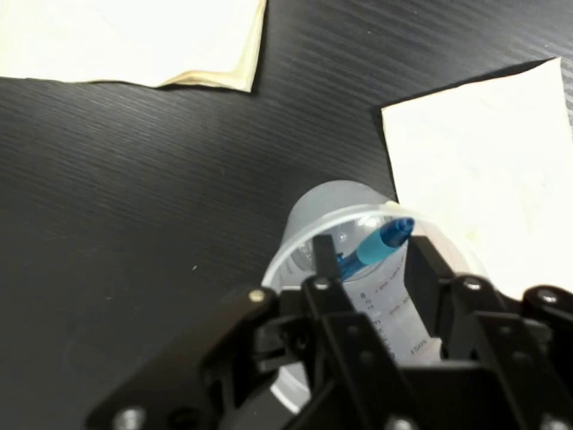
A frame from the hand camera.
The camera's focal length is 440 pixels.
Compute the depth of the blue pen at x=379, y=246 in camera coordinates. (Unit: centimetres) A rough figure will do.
16 cm

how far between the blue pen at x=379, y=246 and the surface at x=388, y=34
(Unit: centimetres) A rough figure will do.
13 cm

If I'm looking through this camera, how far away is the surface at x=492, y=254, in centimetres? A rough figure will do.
27 cm

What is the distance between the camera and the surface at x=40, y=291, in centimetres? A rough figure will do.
28 cm

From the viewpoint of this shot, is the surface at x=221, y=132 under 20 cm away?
no

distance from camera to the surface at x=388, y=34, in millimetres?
235 mm

